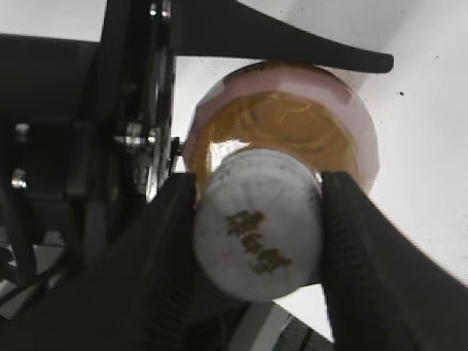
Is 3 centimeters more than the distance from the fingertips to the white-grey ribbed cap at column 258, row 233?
Yes
